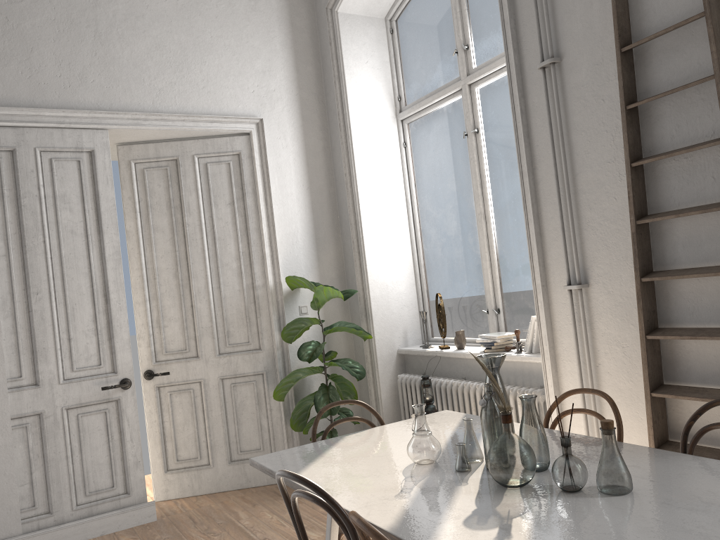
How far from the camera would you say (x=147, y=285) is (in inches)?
193

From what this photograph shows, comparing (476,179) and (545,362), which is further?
(476,179)

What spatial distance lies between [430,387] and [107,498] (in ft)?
7.78

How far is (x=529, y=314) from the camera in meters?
4.23

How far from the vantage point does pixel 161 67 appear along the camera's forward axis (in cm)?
470

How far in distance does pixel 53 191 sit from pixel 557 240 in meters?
3.34

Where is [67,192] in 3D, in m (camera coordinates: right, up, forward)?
(-2.04, 0.58, 4.35)

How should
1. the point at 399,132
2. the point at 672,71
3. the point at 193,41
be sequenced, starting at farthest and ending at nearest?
the point at 399,132 > the point at 193,41 > the point at 672,71

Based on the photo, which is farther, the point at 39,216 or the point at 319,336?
the point at 319,336

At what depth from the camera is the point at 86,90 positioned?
14.5 ft

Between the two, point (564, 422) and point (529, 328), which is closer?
point (564, 422)

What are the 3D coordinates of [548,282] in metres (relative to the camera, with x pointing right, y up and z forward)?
(1.02, -0.04, 3.38)

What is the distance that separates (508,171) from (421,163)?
1.01 metres

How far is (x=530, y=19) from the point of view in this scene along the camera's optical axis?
10.9 ft

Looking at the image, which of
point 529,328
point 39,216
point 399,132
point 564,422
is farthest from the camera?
point 399,132

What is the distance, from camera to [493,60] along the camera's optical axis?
168 inches

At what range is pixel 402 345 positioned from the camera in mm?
5147

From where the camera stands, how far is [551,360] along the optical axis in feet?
11.0

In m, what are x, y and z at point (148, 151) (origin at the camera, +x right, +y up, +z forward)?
(-1.67, 0.98, 4.92)

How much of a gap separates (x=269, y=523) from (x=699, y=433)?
278 centimetres

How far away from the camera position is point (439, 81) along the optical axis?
4.83 meters

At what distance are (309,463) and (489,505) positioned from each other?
92 cm

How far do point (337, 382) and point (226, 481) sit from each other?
46.4 inches
